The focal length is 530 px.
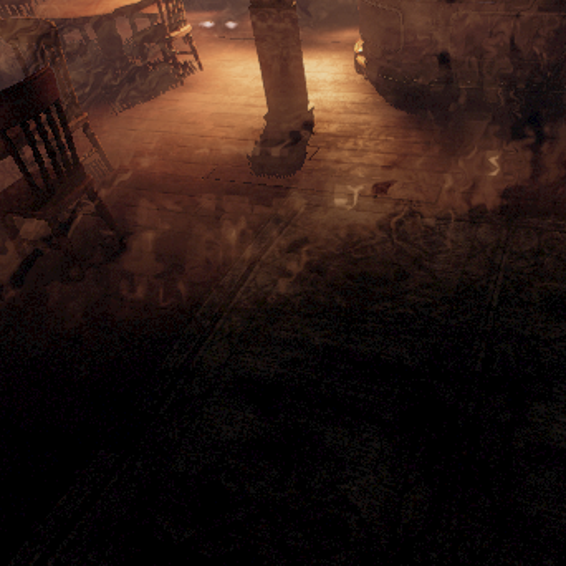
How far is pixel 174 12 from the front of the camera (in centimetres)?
623

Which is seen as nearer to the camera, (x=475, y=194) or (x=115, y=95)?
(x=475, y=194)

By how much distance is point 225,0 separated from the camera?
8862mm

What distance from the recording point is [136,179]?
4.87m

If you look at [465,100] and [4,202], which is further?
[465,100]

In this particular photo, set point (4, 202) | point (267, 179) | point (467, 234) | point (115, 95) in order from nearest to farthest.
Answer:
point (467, 234) → point (4, 202) → point (267, 179) → point (115, 95)

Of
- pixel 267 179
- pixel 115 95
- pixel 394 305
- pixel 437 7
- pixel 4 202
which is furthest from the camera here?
pixel 115 95

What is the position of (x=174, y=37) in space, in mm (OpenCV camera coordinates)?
(-1136, -2679, 6263)

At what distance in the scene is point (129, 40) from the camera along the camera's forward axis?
323 inches

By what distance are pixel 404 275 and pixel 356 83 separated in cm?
338

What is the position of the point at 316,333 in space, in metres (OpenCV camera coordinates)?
(0.21, 0.30, 3.03)

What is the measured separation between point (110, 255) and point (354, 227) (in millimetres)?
1763

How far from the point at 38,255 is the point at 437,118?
3600mm

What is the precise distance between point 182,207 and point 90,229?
2.31 feet

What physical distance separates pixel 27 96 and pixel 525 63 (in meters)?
4.17

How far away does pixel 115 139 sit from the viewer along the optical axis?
5578 millimetres

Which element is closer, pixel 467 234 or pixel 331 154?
pixel 467 234

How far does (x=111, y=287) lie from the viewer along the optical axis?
3.73m

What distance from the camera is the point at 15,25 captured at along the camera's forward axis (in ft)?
14.7

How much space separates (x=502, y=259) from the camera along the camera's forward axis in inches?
127

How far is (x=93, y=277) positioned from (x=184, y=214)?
858 millimetres

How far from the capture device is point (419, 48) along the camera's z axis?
526cm

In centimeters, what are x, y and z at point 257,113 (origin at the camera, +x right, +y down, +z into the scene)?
(-22, -171, 562)
